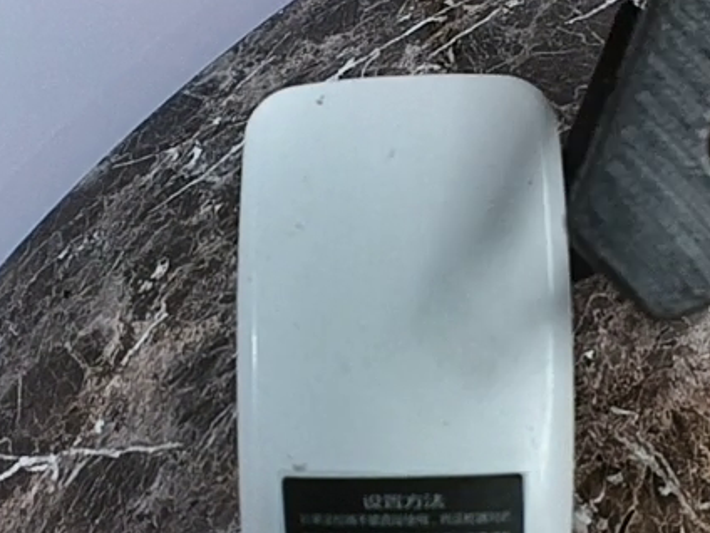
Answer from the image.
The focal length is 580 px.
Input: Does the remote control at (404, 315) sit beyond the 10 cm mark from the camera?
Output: no
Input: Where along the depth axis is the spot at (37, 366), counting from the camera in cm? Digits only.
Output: 35.0
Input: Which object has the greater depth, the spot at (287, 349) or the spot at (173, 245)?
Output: spot at (173, 245)
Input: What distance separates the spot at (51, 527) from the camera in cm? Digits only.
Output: 27.5
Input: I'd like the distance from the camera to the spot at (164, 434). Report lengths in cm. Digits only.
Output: 29.0
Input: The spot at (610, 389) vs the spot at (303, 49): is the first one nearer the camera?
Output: yes
